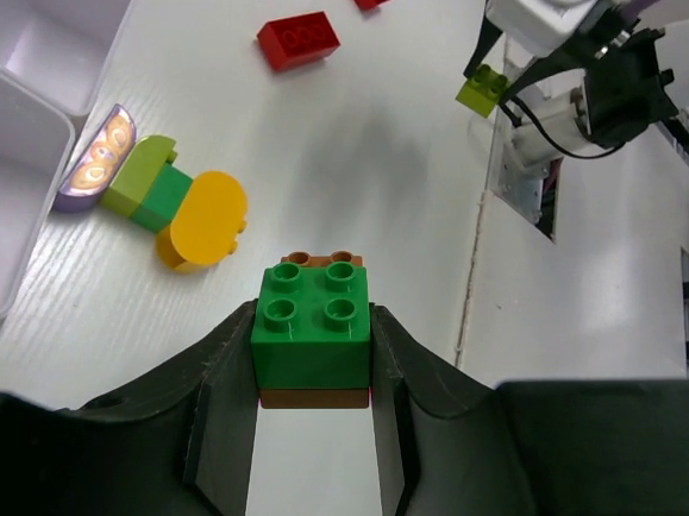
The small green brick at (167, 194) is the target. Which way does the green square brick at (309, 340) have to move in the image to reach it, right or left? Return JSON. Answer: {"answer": "left"}
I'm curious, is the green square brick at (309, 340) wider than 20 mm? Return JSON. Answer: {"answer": true}
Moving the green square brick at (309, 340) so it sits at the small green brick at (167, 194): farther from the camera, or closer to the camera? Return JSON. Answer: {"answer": "farther"}
